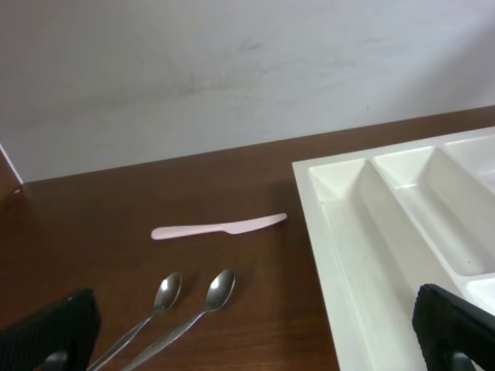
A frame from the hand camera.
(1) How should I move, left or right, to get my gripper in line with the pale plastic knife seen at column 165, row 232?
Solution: Left
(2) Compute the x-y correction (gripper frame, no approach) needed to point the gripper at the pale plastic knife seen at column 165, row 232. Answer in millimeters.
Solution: Left 121 millimeters / down 172 millimeters
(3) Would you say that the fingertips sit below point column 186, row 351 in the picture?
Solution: No
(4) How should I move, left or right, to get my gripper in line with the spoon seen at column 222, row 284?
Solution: Left
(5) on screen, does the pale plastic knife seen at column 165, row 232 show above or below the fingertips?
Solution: Above
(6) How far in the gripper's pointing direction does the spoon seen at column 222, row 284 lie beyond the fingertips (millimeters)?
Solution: 171 millimeters
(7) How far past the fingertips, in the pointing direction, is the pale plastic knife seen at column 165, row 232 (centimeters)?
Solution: 29.2 centimeters
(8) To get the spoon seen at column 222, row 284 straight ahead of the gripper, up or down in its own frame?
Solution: Down
